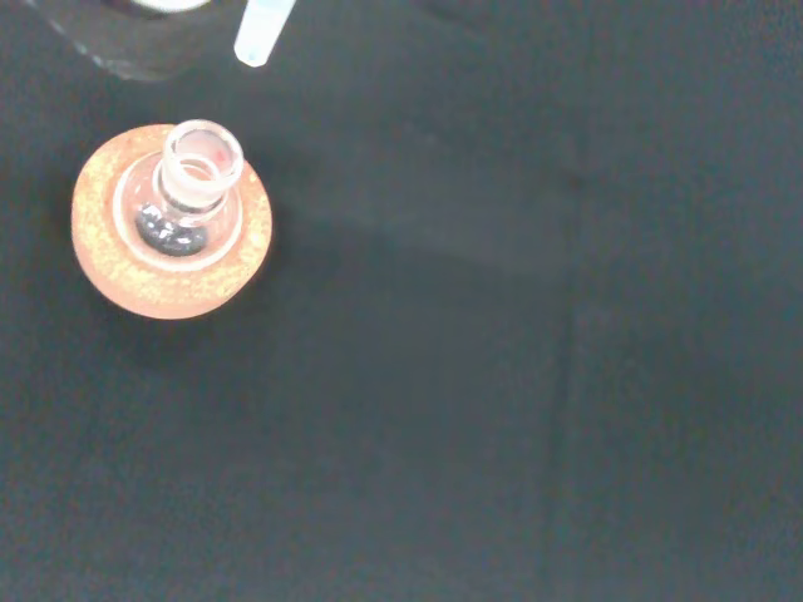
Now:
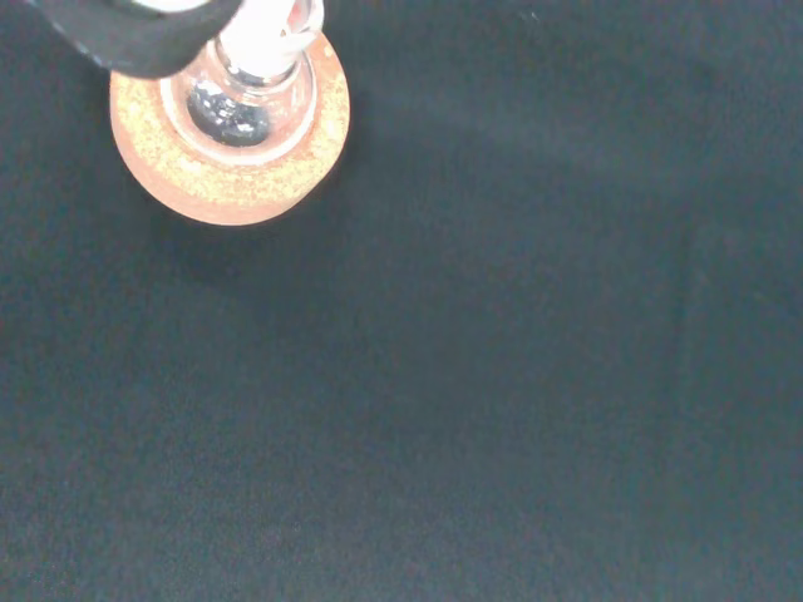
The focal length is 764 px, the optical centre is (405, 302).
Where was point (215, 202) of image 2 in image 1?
[158, 302]
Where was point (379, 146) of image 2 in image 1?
[300, 249]
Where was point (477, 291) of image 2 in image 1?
[386, 367]
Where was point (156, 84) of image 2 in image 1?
[109, 210]
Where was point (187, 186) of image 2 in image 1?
[136, 290]
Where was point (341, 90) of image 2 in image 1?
[264, 209]
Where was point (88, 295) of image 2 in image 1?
[52, 382]
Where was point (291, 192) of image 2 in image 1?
[222, 292]
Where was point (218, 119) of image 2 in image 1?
[161, 237]
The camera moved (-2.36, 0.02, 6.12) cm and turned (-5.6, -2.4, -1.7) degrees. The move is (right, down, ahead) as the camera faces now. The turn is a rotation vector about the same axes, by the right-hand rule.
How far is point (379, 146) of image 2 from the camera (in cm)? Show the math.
Same point in image 1: (300, 249)
Lens distortion: small
Corrected for the turn = (300, 249) rotated by (5.6, 2.4, 1.7) degrees = (334, 171)
Shift in x = 334 − 379 = -45 px
Pixels from centre = 334 − 405 = -71 px
Depth = (focal length × move right − pixels from centre × move ahead) ÷ shift = (764 × (-2.36) − (-71) × 6.12) ÷ (-45) = (-1803.04 − (-434.52)) ÷ (-45) = -1368.52 ÷ (-45) = 30.4 cm
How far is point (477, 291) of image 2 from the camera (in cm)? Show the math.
Same point in image 1: (386, 367)
Lens distortion: small
Corrected for the turn = (386, 367) rotated by (5.6, 2.4, 1.7) degrees = (417, 292)
Shift in x = 417 − 477 = -60 px
Pixels from centre = 417 − 405 = 12 px
Depth = (focal length × move right − pixels from centre × move ahead) ÷ shift = (764 × (-2.36) − 12 × 6.12) ÷ (-60) = (-1803.04 − 73.44) ÷ (-60) = -1876.48 ÷ (-60) = 31.3 cm
